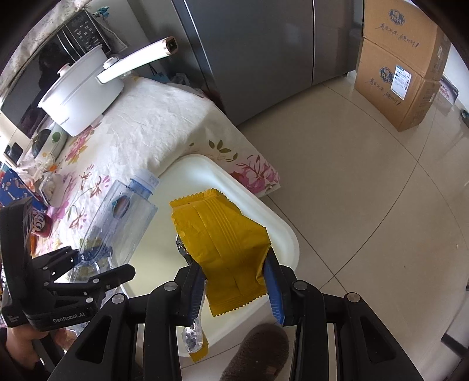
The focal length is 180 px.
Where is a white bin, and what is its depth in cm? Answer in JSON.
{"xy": [263, 211], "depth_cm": 20.5}
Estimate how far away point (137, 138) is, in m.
0.234
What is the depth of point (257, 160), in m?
0.319
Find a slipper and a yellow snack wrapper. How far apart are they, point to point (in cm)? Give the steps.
Slipper: at (258, 352), depth ≈ 30.8 cm
Yellow snack wrapper: at (222, 231), depth ≈ 10.9 cm
Offset across the image ≈ 32.0 cm
Depth offset = 30.8 - 10.9 = 19.9 cm
Straight-line distance = √(offset across the image² + depth offset²) = √(32.0² + 19.9²) = 37.7 cm
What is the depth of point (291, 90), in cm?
52.9
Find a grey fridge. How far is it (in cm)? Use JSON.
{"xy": [263, 52], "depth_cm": 35.7}
